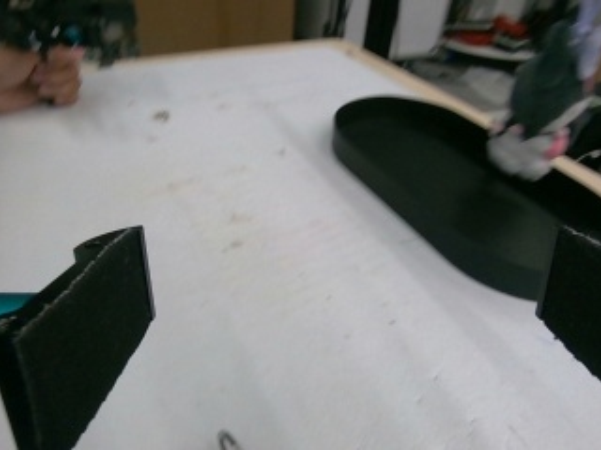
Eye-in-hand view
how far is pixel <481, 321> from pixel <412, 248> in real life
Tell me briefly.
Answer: ~7.6 cm
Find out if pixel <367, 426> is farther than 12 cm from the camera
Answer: yes
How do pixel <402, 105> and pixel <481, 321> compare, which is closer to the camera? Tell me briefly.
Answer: pixel <481, 321>
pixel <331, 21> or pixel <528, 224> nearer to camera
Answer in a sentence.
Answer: That would be pixel <528, 224>.
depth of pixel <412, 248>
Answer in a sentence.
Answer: It's 32.1 cm away.
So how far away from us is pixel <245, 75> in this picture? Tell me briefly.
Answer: About 58.2 cm.
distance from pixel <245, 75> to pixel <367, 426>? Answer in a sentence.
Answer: It comes to 50.1 cm.
